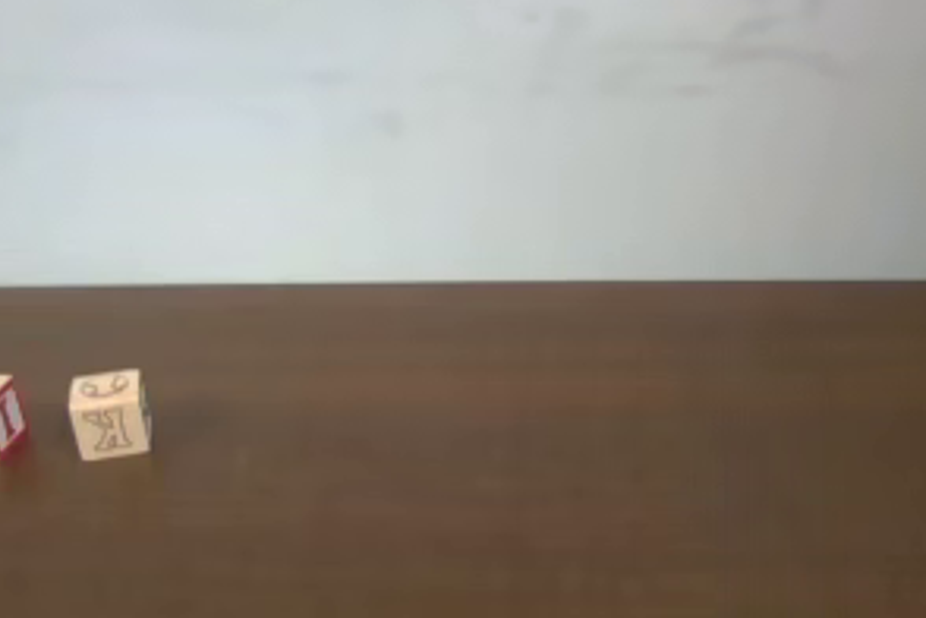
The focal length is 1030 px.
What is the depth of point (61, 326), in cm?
59.6
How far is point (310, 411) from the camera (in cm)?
49.7
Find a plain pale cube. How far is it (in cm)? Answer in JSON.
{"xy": [105, 398], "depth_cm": 45.6}
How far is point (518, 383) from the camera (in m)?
0.515
